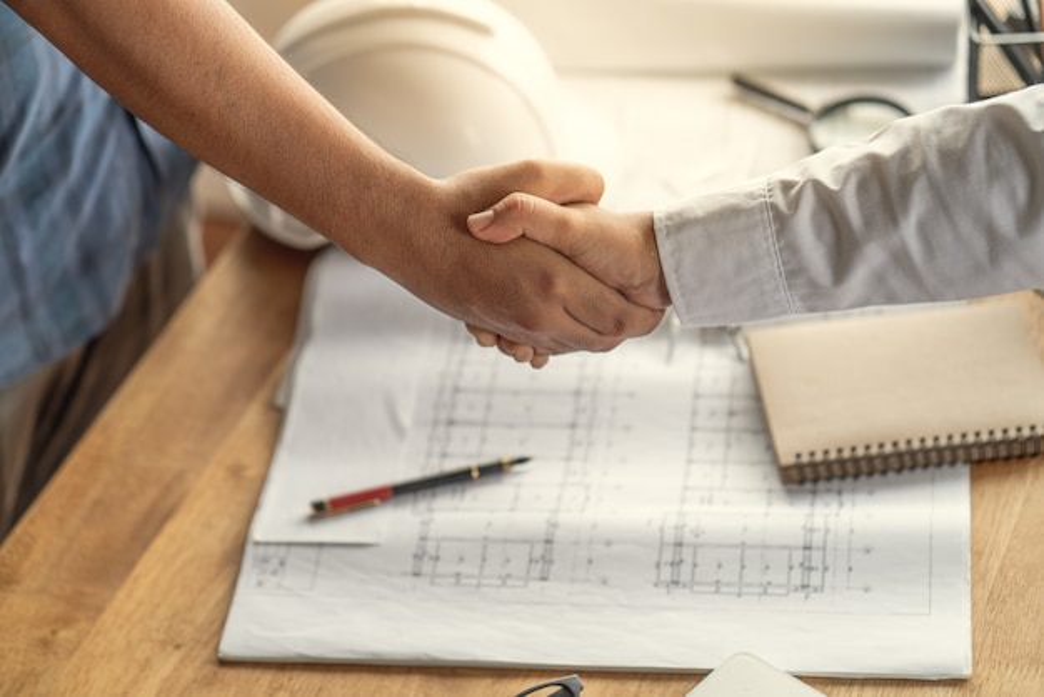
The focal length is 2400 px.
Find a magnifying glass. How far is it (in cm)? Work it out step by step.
Location: (829, 114)
Edge pixels: (732, 82), (908, 115)
Size in the image = sqrt((908 - 732)^2 + (115 - 82)^2) = 179 px
Physical size: about 12.8 cm
Distance = focal length * physical size / size in the image = 2400 * 12.8 / 179 = 171.6 cm
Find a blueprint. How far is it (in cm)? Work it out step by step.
Location: (587, 504)
Edge pixels: (274, 457), (968, 557)
Size in the image = sqrt((968 - 274)^2 + (557 - 457)^2) = 701 px
Physical size: about 43.6 cm
Distance = focal length * physical size / size in the image = 2400 * 43.6 / 701 = 149.3 cm
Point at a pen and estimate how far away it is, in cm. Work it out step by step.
Location: (409, 487)
Edge pixels: (309, 516), (529, 459)
Size in the image = sqrt((529 - 309)^2 + (516 - 459)^2) = 227 px
Physical size: about 14.5 cm
Distance = focal length * physical size / size in the image = 2400 * 14.5 / 227 = 153.3 cm
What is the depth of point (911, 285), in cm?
145.5
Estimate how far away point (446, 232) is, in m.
1.549
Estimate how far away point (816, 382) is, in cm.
152.7
